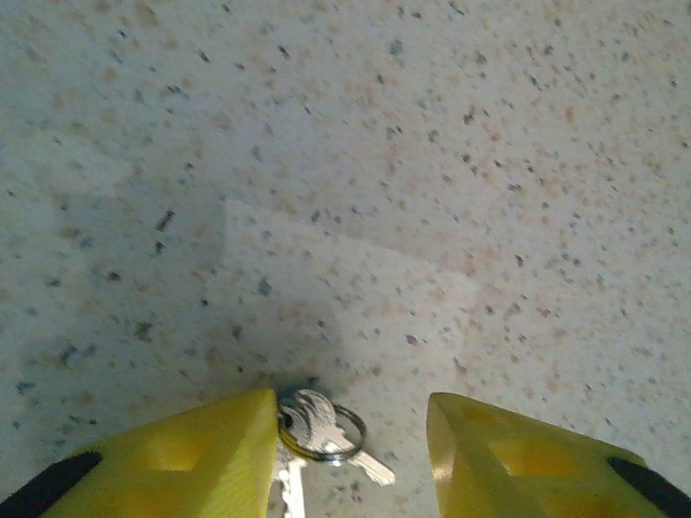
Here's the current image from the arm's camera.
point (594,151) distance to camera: 143 mm
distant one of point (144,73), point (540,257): point (540,257)
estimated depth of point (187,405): 96 mm
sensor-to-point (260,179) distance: 99 mm
